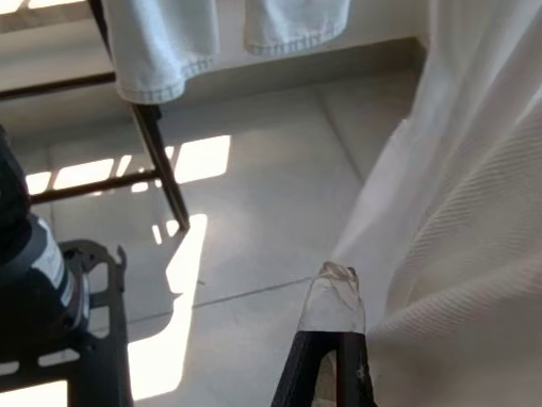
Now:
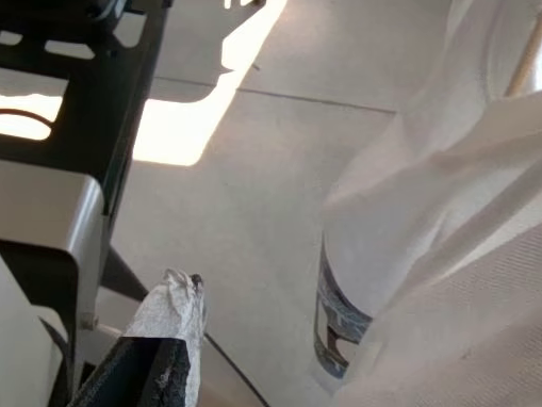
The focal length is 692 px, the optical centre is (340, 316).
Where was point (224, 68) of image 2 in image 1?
[174, 294]
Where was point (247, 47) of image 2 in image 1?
[188, 268]
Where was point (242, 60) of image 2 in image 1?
[187, 281]
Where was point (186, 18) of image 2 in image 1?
[129, 265]
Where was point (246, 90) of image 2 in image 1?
[200, 304]
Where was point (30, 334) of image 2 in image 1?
out of view
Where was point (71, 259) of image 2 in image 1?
out of view
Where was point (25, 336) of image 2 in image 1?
out of view
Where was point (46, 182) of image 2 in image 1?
out of view
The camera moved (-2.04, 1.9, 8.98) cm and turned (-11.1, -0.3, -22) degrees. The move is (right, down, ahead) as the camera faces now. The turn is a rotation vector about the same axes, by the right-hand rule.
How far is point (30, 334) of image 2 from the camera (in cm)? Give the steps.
Match in image 1: out of view, so can't triangulate
Estimated depth ≈ 33.4 cm
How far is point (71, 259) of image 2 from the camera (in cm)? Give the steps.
Match in image 1: out of view, so can't triangulate
Estimated depth ≈ 39.0 cm
